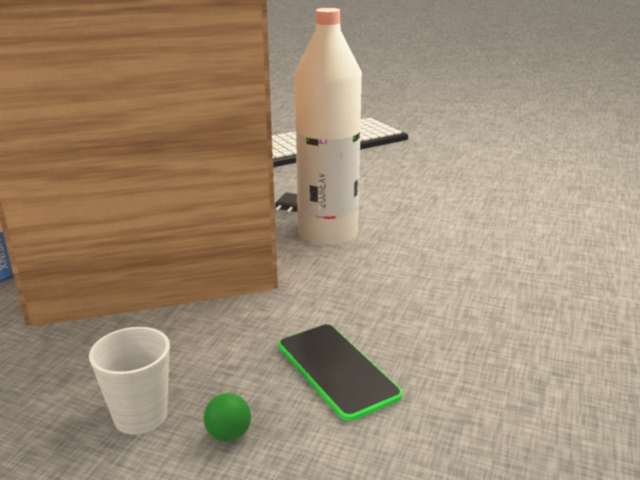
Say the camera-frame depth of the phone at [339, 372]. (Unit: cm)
It's roughly 68.3cm from the lens.

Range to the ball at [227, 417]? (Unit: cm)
Roughly 58.5cm from the viewpoint.

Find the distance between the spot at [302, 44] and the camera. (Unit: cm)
Looks like 223.1cm.

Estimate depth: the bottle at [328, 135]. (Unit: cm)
It's roughly 87.8cm from the lens.

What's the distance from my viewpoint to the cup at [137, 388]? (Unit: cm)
Its depth is about 58.5cm.

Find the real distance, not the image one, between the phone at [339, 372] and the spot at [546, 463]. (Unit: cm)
Just about 21.1cm.

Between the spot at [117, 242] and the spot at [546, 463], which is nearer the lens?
The nearer one is the spot at [546, 463].

